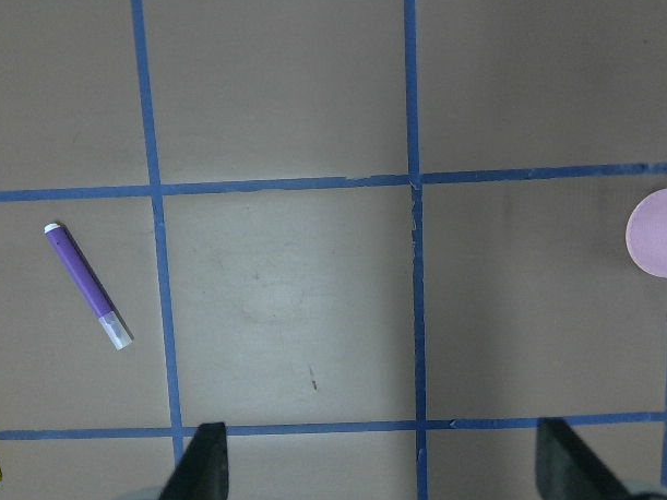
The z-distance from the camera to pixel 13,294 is 0.49 m.
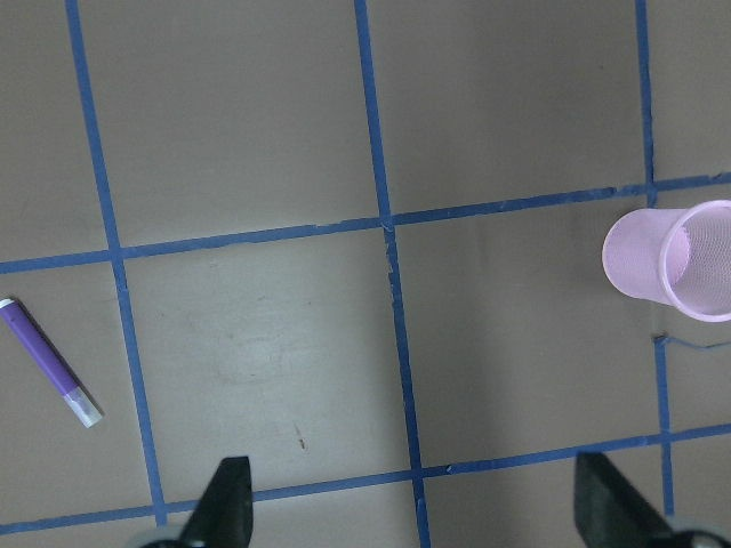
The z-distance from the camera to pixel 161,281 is 0.47 m.
